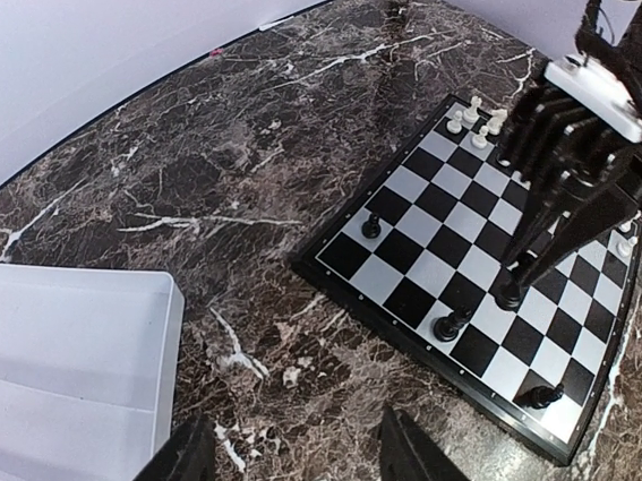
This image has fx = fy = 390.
<question>Looking at this frame, should the TCP go left to align with the black chessman @ [447, 328]?
Options: Yes | No</question>
<answer>No</answer>
<question>Work out how far the gripper fingertips are from the white plastic tray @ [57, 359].
Options: 14.7 centimeters | 27.5 centimeters | 51.3 centimeters</question>
<answer>27.5 centimeters</answer>
<question>What forward advance puts the fingertips level with the black chessman @ [447, 328]?
Options: 25.9 centimeters | 14.2 centimeters | 47.5 centimeters</question>
<answer>14.2 centimeters</answer>
<question>How far does the hand have to reach forward to get level with the pawn @ [454, 127]?
Options: 15.1 centimeters | 10.3 centimeters | 32.0 centimeters | 22.0 centimeters</question>
<answer>32.0 centimeters</answer>
<question>How should I move, left or right, to get my gripper in line with the board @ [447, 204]?
Options: right | left</question>
<answer>right</answer>
<question>What's the range from the camera to the board?
Options: 106.4 centimeters | 18.0 centimeters | 58.9 centimeters | 32.6 centimeters</question>
<answer>32.6 centimeters</answer>
